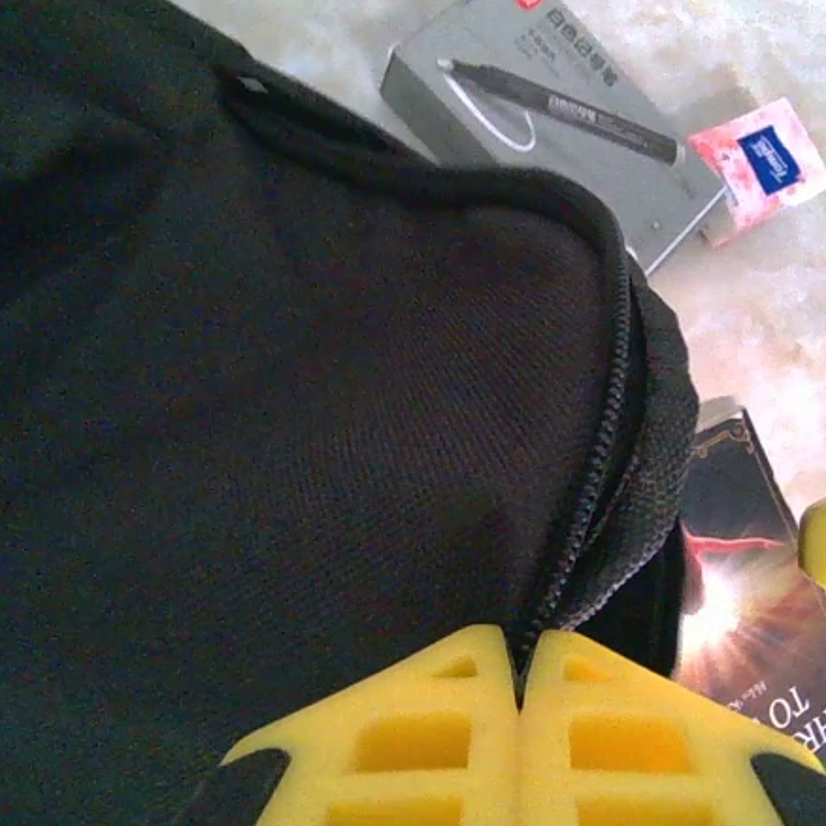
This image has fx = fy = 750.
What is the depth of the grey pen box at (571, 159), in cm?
32.8
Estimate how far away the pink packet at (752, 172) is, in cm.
38.2
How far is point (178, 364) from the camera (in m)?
0.242
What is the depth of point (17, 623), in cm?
21.2
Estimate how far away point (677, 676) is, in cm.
33.6
